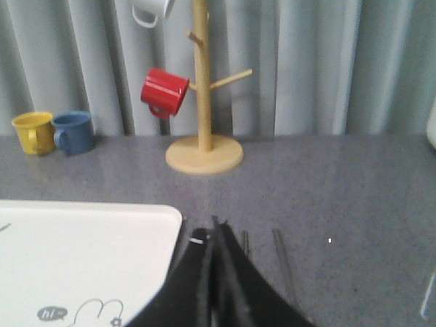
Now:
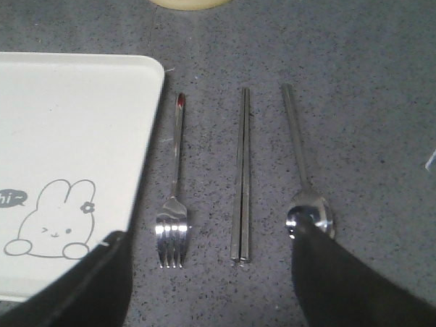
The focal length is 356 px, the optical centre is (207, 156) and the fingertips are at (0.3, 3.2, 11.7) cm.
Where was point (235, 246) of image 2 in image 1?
out of view
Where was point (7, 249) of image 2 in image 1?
out of view
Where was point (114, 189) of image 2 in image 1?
[138, 307]
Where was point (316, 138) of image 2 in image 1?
[301, 271]
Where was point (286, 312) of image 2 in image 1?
out of view
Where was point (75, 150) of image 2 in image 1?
[108, 276]
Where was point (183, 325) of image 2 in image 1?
out of view
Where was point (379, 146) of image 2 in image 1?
[352, 278]
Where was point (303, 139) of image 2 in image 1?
[291, 271]
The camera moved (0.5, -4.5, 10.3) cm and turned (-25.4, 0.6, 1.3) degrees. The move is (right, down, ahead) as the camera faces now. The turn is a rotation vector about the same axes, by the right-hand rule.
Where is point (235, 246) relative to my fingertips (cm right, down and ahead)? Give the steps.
In image 1: out of view, so can't triangulate
Estimated depth ≈ 26.9 cm
Right of the camera = (x - centre x) × depth / focal length = (235 - 207) × 26.9 / 356 = 2.1 cm
Down from the camera = (y - centre y) × depth / focal length = (246 - 156) × 26.9 / 356 = 6.8 cm
From the fingertips = (right, down, depth) - fingertips = (2.1, 6.8, 26.9) - (0.3, 3.2, 11.7) = (1.8, 3.6, 15.2) cm
Between the fingers? no
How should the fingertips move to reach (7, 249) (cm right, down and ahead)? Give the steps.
In image 1: out of view, so can't triangulate
Estimated depth ≈ 28.1 cm
Right of the camera ≈ -15.6 cm
Down from the camera ≈ 7.3 cm
From the fingertips = (right, down, depth) - fingertips = (-15.6, 7.3, 28.1) - (0.3, 3.2, 11.7) = (-15.9, 4.1, 16.4) cm
Between the fingers? no
